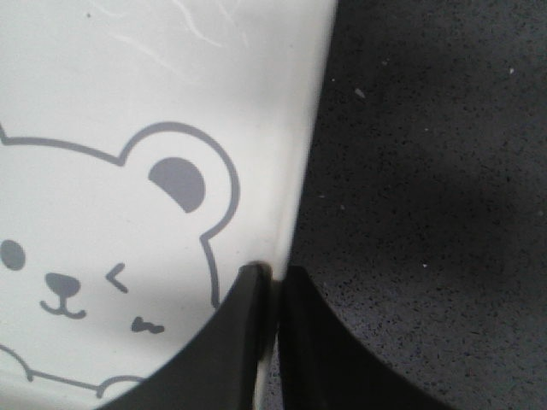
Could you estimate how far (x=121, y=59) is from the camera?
124 mm

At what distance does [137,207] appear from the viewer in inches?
5.19

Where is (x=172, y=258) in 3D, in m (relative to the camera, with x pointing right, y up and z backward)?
(-0.032, -0.022, -0.134)

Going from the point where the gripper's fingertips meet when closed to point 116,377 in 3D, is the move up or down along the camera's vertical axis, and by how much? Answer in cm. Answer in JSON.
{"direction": "down", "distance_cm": 3.5}

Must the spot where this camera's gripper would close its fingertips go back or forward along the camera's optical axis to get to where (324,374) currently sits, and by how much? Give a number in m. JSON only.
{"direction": "back", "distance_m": 0.053}

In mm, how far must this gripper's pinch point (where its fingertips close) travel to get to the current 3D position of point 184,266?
32

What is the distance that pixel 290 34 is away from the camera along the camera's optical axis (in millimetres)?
123

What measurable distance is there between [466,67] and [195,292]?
20.7 cm

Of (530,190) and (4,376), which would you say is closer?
(4,376)

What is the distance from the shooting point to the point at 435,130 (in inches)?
10.00

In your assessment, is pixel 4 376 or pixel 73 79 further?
pixel 4 376

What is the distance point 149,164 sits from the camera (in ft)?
0.422

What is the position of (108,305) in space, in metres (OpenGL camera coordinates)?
(-0.055, -0.038, -0.140)

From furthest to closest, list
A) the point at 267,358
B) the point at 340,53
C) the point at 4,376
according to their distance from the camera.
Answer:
1. the point at 340,53
2. the point at 4,376
3. the point at 267,358

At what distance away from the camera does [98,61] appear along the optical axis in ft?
0.409

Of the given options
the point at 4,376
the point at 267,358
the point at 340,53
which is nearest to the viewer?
the point at 267,358

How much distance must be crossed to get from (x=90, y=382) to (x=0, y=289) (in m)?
0.044

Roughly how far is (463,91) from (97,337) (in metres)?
0.229

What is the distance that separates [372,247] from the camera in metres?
0.261

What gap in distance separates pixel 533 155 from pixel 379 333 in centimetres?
14.5

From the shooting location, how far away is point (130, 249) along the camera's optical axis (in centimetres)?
13.5

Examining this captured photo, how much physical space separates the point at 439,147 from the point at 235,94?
6.78 inches

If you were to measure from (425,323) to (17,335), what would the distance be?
0.715 ft

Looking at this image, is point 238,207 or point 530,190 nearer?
point 238,207

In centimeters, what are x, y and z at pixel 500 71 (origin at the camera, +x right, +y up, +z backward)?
(13.2, 6.9, -25.0)

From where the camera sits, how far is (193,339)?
7.8 centimetres

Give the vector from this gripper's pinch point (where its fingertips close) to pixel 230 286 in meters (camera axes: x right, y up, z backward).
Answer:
(-0.014, -0.001, -0.013)
